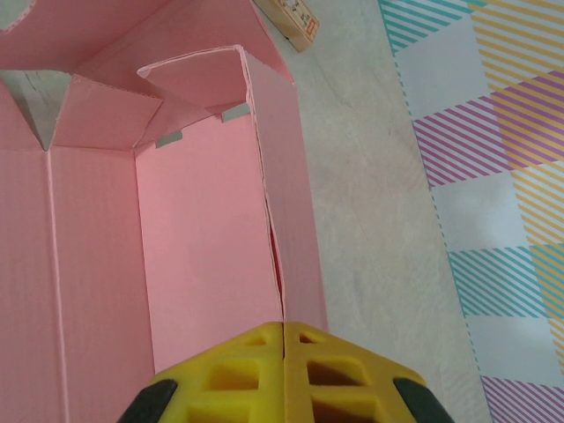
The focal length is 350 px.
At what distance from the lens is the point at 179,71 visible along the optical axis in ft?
0.417

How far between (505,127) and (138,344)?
1.312 feet

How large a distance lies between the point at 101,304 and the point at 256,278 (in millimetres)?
74

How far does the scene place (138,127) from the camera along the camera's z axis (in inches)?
6.65

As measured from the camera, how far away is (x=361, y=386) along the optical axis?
0.209ft

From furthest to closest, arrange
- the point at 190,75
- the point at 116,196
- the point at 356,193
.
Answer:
the point at 356,193
the point at 116,196
the point at 190,75

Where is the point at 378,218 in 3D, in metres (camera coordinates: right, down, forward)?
(0.096, 0.006, 0.331)

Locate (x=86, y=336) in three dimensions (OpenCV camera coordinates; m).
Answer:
(-0.084, 0.054, 0.151)

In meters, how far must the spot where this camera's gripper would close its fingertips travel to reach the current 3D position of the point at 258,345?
0.015

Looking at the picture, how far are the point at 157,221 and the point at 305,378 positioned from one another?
13.0 cm

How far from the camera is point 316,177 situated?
0.280 metres

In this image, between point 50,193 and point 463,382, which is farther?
point 463,382

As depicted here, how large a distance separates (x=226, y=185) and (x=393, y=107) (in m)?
0.295

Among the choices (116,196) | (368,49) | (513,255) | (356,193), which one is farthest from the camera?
(513,255)

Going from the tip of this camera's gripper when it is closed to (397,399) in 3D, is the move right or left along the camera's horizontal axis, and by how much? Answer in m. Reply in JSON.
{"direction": "right", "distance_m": 0.018}

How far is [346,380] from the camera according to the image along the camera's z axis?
0.236 ft

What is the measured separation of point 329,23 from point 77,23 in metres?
0.269

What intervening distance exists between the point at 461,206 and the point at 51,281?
0.422 meters

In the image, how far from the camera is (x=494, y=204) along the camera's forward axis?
39.2cm

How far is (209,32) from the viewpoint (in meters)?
0.125

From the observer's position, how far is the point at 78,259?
6.07 inches

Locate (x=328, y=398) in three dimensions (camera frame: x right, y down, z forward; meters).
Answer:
(0.008, 0.031, 0.058)

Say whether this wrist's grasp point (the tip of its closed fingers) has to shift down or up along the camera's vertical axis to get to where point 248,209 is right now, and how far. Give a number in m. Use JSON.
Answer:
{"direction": "up", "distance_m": 0.037}

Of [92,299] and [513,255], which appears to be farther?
[513,255]

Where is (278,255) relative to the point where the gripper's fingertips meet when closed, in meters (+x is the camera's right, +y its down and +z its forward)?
(-0.001, -0.023, 0.009)

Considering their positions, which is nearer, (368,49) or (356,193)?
(356,193)

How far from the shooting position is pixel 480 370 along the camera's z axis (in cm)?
45.7
